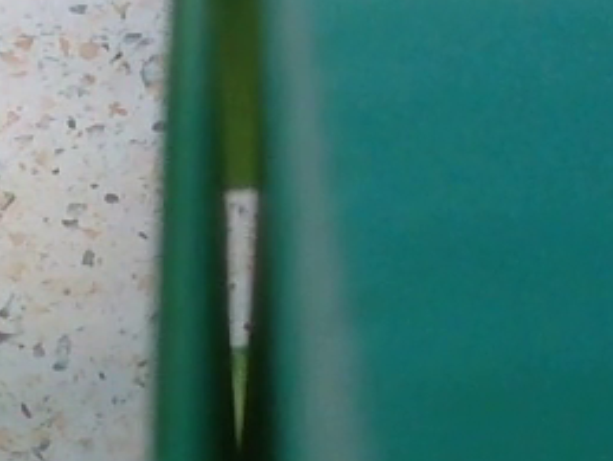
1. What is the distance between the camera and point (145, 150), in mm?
Around 140 millimetres.
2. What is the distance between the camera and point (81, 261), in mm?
Around 131 millimetres.
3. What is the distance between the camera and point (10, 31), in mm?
Around 147 millimetres.
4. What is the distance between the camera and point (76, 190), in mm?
Around 136 millimetres.
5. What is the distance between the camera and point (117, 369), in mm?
Around 124 millimetres.
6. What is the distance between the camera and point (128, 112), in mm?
Around 142 millimetres.
